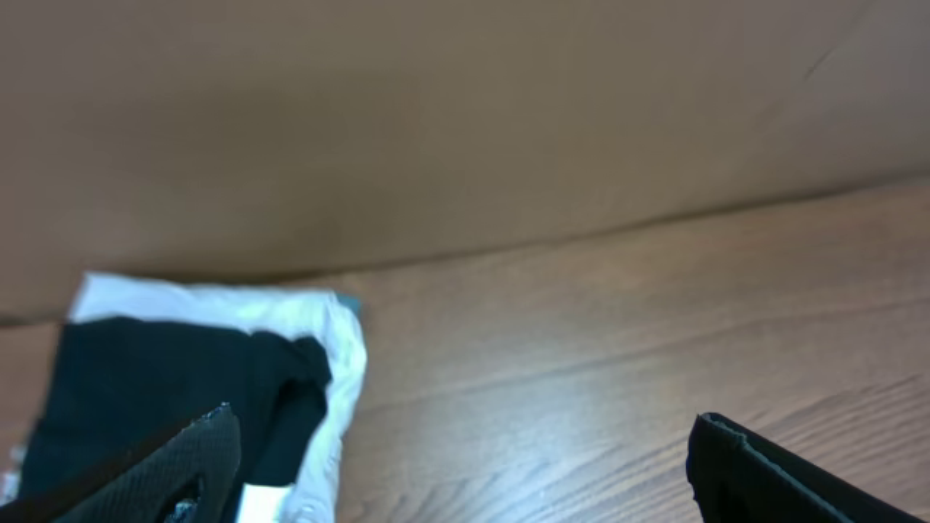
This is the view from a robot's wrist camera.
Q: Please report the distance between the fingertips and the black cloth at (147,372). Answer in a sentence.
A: The black cloth at (147,372) sits 352 mm from the gripper's fingertips.
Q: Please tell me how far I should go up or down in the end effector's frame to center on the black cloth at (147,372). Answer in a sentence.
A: For the arm to point straight at the black cloth at (147,372), its up/down shift in the gripper frame is 156 mm down.
